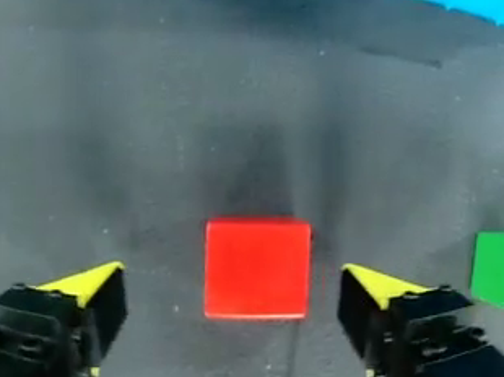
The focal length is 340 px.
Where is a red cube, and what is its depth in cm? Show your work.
Location: (256, 259)
Edges: (205, 268), (308, 268)
Size in pixels = 308 - 205 = 103 px
True size ≈ 2.9 cm
Distance = focal length · true size / size in pixels = 340 · 2.9 / 103 = 9.6 cm
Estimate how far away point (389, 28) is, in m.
0.14
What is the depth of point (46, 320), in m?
0.06
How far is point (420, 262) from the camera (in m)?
0.12
